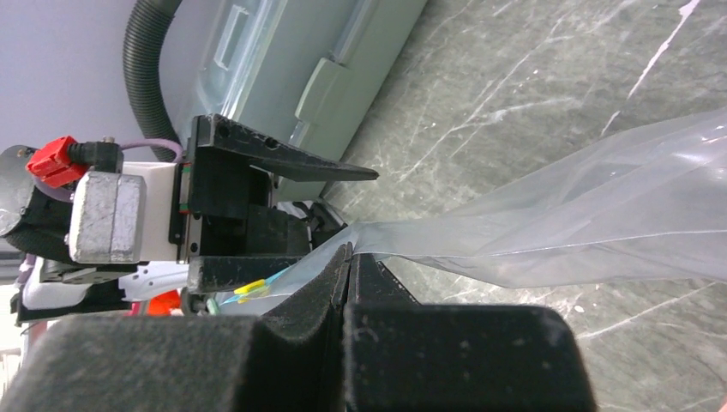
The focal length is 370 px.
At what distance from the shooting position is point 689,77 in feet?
1.078

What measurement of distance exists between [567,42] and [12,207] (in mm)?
494

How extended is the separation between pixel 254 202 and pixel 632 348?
0.362 metres

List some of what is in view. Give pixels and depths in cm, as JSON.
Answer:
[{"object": "red plug", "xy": [55, 160], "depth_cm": 17.4}, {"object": "silvery box", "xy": [105, 215], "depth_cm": 17.4}]

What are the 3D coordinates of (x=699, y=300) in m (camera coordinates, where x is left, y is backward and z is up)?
(-0.280, -0.313, -0.082)

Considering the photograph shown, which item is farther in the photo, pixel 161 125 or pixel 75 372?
pixel 161 125

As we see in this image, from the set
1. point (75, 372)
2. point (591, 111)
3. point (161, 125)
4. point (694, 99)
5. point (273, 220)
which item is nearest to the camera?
point (75, 372)

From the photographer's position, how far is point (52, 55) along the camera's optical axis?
501 millimetres

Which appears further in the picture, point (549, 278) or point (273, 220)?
point (549, 278)

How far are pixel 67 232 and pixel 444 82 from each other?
44.4cm

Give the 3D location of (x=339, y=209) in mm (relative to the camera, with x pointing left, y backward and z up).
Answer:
(53, -641, -8)

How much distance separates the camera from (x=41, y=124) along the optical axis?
0.535m

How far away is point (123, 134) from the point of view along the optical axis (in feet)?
1.985

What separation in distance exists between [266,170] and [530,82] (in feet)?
1.073

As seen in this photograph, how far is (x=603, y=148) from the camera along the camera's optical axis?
37.0 centimetres

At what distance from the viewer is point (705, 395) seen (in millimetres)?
306

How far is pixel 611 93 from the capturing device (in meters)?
0.370

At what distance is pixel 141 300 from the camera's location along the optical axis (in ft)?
1.697
